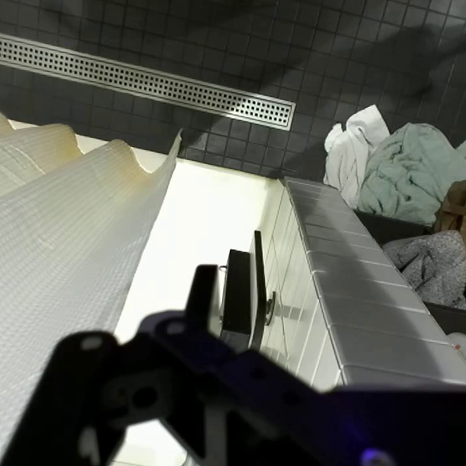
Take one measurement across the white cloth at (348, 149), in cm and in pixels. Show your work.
Physical span ≈ 12.4 cm
Opposite edges: (325, 139), (368, 159)
Span in the image = √((368 - 325)² + (159 - 139)²) = 47 px
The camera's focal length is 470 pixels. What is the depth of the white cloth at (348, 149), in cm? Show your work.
Depth = focal length · physical span / span in the image = 470 · 12.4 / 47 = 124.0 cm
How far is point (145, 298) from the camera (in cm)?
134.1
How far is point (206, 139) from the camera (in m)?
1.26
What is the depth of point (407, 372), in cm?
44.0
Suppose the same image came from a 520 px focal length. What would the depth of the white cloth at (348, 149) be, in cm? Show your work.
Depth = focal length · physical span / span in the image = 520 · 12.4 / 47 = 137.2 cm
